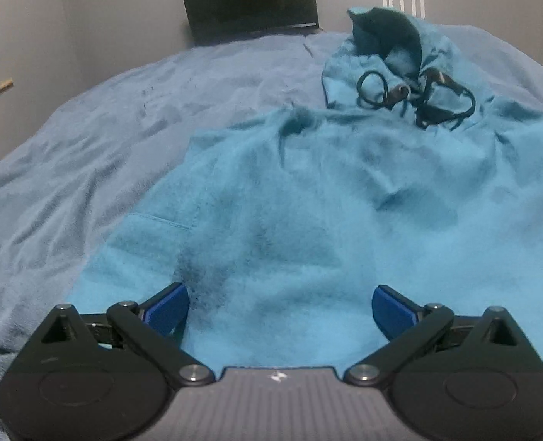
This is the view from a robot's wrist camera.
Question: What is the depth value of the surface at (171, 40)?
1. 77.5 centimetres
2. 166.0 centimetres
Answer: 2. 166.0 centimetres

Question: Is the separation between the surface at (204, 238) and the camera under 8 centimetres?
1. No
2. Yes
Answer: 1. No

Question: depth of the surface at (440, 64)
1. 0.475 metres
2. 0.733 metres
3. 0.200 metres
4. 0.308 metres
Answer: 4. 0.308 metres

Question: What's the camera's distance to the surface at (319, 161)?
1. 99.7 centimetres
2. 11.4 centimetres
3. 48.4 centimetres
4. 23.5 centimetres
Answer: 4. 23.5 centimetres

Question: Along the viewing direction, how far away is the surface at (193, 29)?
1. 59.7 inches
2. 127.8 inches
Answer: 1. 59.7 inches

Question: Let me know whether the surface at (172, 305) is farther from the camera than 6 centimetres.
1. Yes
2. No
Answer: 1. Yes

